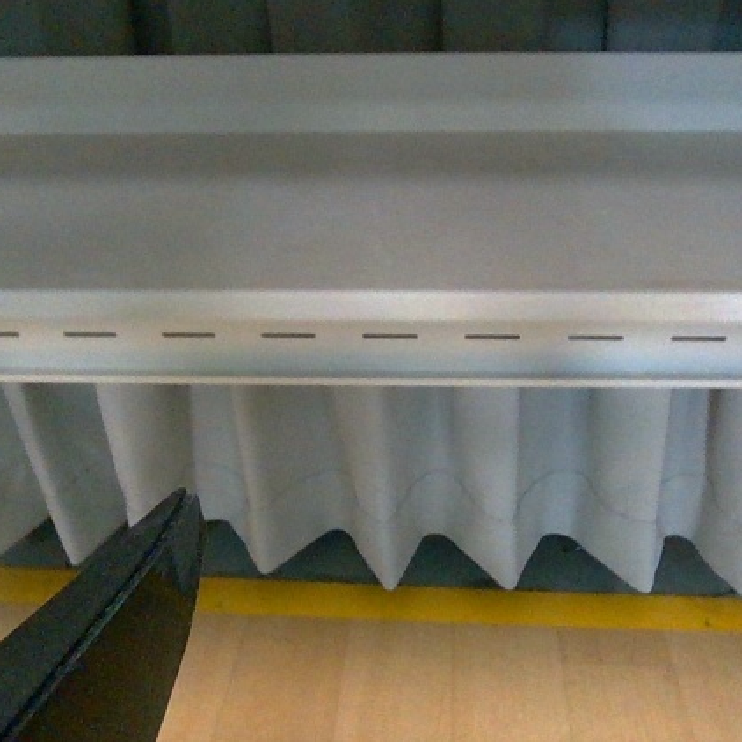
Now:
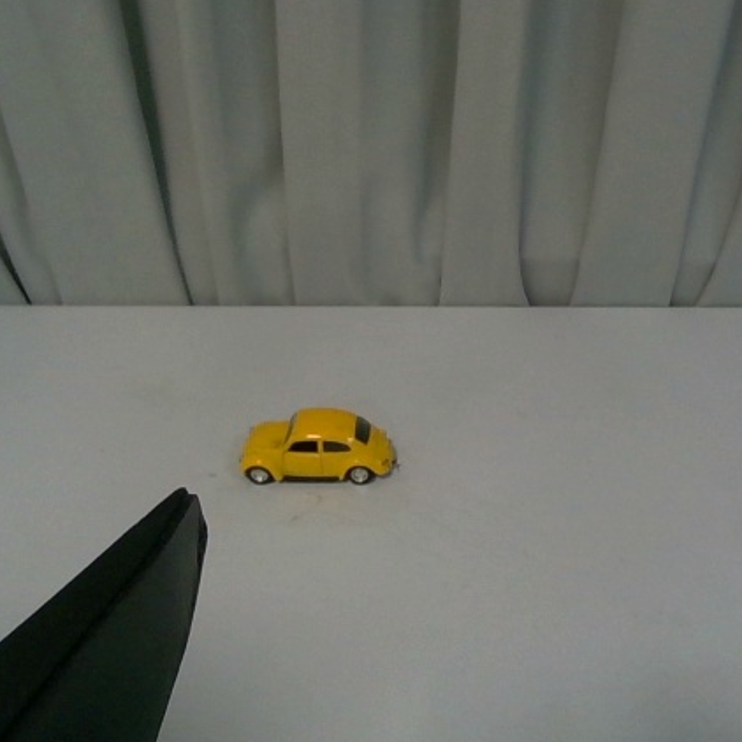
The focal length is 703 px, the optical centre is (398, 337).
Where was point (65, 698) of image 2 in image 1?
on the gripper
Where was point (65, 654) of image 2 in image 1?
on the gripper
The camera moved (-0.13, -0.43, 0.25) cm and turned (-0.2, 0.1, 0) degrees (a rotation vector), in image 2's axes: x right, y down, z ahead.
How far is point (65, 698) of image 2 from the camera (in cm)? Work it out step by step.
In image 1: it moves with the camera, so can't triangulate
Depth: about 6.7 cm
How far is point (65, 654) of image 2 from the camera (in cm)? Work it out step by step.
In image 1: it moves with the camera, so can't triangulate
Depth: about 6.8 cm
